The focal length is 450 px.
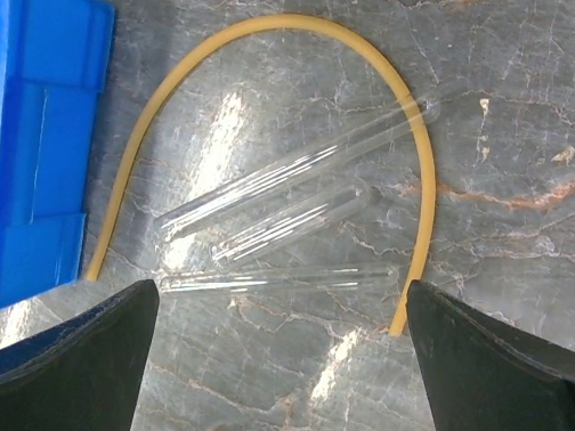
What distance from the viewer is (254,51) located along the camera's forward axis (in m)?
0.261

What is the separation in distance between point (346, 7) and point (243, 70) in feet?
0.220

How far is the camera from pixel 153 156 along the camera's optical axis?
28.6 cm

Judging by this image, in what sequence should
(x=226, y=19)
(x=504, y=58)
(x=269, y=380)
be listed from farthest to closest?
(x=269, y=380) → (x=226, y=19) → (x=504, y=58)

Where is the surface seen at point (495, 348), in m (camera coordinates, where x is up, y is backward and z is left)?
(-0.026, -0.086, -0.041)

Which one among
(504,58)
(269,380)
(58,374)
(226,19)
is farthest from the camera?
(269,380)

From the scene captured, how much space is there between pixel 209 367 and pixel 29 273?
12.7 cm

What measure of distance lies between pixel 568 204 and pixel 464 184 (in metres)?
0.053

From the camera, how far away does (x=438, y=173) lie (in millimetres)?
244

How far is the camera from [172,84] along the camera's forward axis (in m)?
0.273

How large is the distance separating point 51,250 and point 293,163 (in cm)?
16.1

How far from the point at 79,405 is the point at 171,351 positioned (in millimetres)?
219

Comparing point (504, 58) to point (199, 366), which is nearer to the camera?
point (504, 58)

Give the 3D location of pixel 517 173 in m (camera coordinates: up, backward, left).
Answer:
(0.022, -0.234, -0.121)

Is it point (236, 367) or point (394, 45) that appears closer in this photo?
point (394, 45)

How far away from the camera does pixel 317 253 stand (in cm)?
26.7

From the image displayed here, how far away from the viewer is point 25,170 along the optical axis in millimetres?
236

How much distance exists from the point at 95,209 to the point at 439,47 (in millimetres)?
237

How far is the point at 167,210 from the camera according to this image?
0.947 ft

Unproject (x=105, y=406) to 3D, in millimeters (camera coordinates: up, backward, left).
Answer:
(-46, -105, 44)

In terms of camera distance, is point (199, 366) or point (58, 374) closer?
point (58, 374)

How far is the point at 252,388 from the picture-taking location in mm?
289

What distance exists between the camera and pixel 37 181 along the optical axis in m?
0.246
